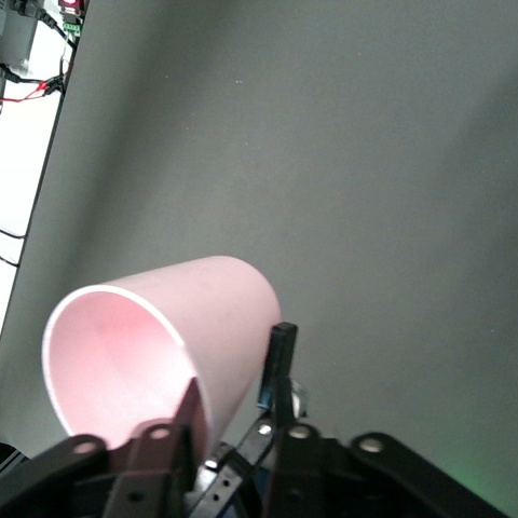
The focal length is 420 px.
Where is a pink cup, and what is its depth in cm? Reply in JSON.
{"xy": [126, 342], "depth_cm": 19.8}
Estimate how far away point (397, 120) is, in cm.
51.5
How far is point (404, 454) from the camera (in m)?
0.106
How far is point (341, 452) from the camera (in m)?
0.114
